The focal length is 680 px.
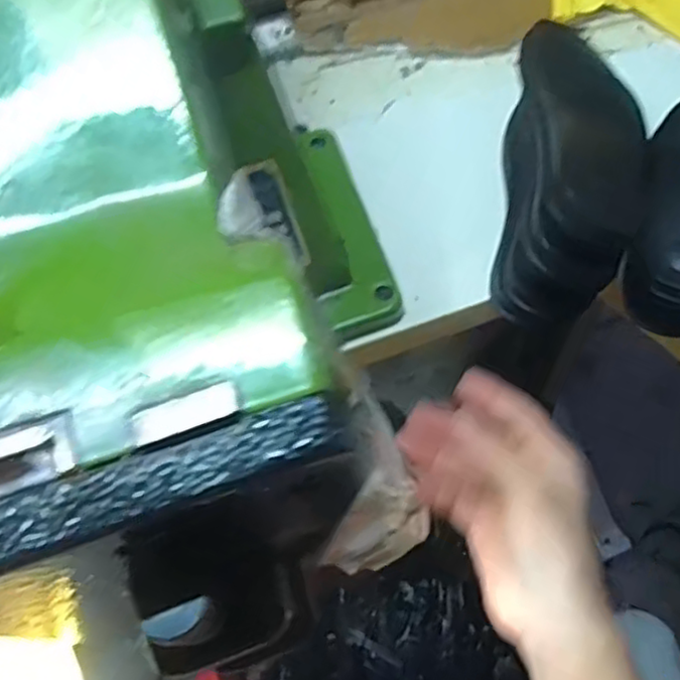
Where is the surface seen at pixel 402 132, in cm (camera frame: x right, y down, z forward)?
(5.6, -17.6, 58.9)

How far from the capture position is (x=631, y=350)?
1.199m

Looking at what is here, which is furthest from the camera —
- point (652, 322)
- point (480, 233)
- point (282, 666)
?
point (282, 666)

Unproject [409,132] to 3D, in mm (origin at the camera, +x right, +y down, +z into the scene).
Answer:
(62, -176, 589)

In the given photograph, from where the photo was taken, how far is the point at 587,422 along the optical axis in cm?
122.6

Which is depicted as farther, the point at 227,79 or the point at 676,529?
the point at 676,529

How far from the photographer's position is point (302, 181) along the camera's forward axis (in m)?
0.452

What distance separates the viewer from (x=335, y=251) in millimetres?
490

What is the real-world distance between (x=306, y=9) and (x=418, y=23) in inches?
4.05

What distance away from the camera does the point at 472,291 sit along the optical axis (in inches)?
20.05

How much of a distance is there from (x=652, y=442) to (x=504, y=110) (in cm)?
83.8

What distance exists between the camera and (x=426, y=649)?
0.923 meters

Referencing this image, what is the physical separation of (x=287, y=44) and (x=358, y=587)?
0.689 meters

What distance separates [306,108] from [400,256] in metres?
0.171

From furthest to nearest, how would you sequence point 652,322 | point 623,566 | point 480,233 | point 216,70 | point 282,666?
1. point 623,566
2. point 282,666
3. point 480,233
4. point 652,322
5. point 216,70

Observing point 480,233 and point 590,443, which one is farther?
point 590,443

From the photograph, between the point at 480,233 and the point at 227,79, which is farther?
the point at 480,233

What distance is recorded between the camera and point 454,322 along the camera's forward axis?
51.5 centimetres

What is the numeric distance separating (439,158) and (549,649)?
400 mm

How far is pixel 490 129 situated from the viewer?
0.577 metres

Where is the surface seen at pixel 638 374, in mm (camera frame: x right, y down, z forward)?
(551, 63, 1193)

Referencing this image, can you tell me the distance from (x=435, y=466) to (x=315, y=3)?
470mm

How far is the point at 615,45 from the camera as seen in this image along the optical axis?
0.611m
